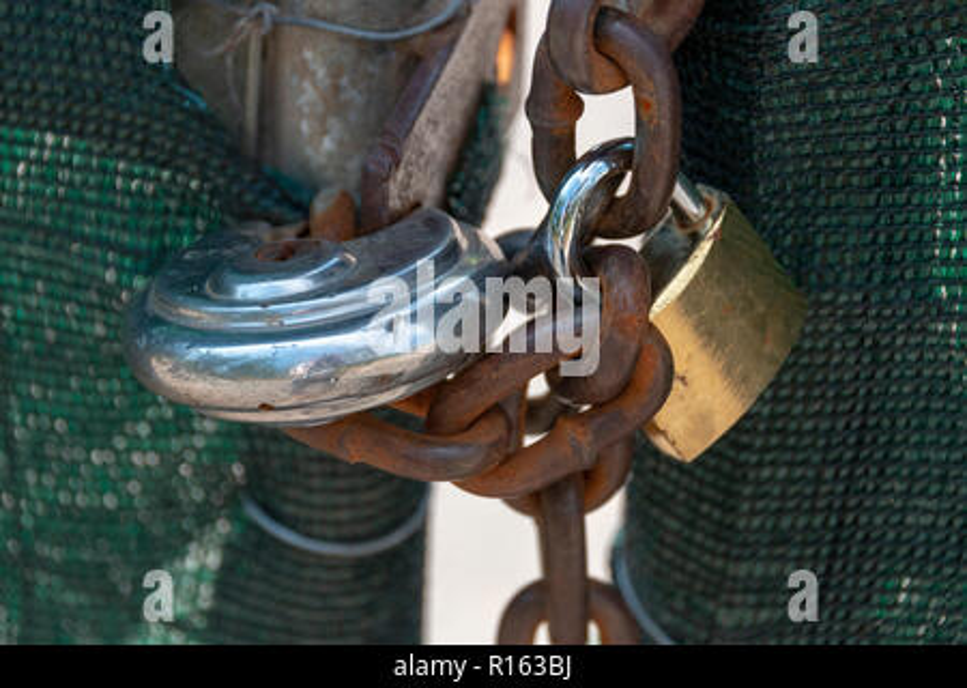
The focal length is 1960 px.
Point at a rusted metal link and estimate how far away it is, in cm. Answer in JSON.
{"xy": [415, 446], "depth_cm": 35.0}
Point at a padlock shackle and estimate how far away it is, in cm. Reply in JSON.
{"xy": [596, 201], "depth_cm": 34.5}
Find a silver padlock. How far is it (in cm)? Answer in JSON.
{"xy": [306, 321], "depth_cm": 33.5}
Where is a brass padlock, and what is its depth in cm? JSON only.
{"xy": [716, 317], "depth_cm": 37.5}
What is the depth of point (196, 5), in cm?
39.5
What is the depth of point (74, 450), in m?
0.444
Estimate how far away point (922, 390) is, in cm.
40.3
